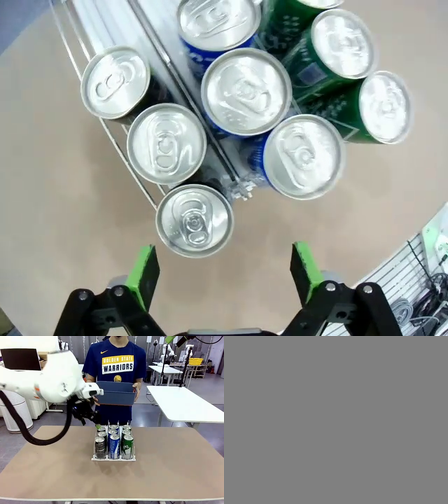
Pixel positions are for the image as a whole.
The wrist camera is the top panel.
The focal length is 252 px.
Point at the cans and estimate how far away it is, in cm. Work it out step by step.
Position in the image: (245, 92)
Edges: (214, 61), (277, 124)
Apparent span = sqrt((277 - 214)**2 + (124 - 61)**2) = 89 px
Physical span ~ 5.2 cm
Depth = focal length * physical span / apparent span = 252 * 5.2 / 89 = 14.7 cm
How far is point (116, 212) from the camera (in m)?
0.287
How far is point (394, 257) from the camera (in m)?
0.470
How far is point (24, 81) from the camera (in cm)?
26.1
